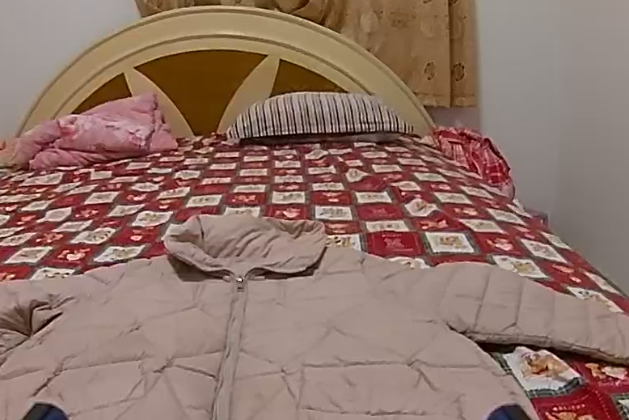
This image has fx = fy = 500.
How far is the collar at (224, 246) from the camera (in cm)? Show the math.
True size ≈ 23.3 cm
Opposite edges: (165, 246), (329, 246)
Apparent size = 329 - 165 = 164 px
Distance = focal length · true size / apparent size = 500 · 23.3 / 164 = 71.0 cm
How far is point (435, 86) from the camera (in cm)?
191.7
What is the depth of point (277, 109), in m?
1.682
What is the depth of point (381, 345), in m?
0.457
